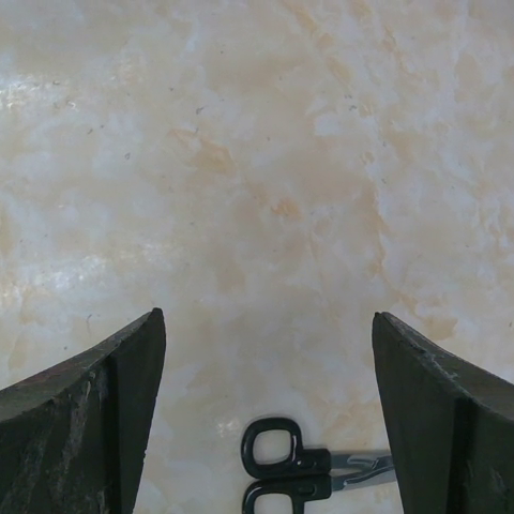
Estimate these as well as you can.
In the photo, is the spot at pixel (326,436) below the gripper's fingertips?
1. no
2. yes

2. yes

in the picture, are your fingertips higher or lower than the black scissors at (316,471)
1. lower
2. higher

2. higher

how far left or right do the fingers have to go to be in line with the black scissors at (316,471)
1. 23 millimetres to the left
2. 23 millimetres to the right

2. 23 millimetres to the right

